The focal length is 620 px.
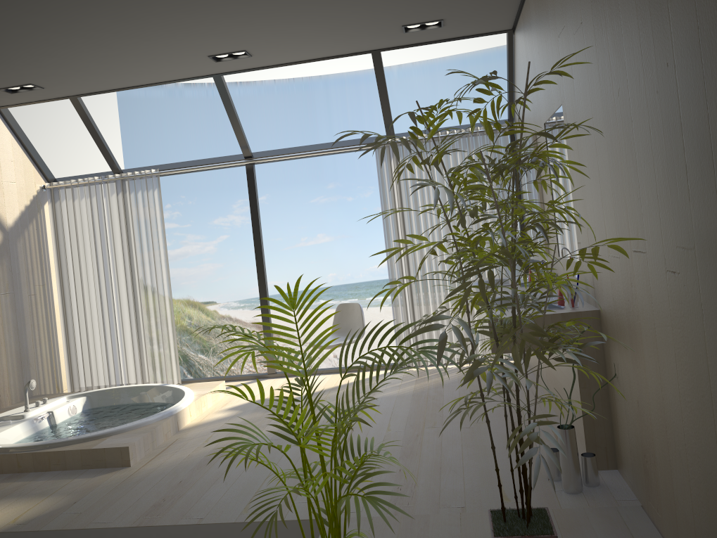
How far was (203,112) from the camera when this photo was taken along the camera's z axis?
15.5m

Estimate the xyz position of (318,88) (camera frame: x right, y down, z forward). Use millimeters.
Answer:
(-1045, -4705, 15960)

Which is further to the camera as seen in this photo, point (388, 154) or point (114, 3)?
point (388, 154)

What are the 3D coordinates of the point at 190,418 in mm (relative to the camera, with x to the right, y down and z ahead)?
(-1264, 1117, 4757)

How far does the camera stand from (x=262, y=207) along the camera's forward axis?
16.0 metres

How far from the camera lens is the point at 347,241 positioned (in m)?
16.2

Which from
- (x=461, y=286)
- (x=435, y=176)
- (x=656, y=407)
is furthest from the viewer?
(x=435, y=176)

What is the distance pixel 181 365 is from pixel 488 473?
519 inches

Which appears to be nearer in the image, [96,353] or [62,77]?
[62,77]

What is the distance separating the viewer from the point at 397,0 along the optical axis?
3.96m

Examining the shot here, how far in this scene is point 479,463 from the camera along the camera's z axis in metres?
3.33

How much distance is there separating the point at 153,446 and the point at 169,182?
39.2 feet

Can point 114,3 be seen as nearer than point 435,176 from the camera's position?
Yes

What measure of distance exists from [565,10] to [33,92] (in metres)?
4.36

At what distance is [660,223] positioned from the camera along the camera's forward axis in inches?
78.7

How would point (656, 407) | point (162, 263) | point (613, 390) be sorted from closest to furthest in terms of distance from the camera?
point (656, 407), point (613, 390), point (162, 263)

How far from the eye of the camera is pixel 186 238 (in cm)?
1537

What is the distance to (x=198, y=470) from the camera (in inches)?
145

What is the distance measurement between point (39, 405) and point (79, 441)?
4.36ft

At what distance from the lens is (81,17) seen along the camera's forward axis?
3.71m

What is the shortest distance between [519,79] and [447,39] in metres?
0.66

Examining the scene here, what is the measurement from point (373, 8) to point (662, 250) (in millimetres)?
2795

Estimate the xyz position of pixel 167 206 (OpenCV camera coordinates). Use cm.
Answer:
(-468, -153, 1516)
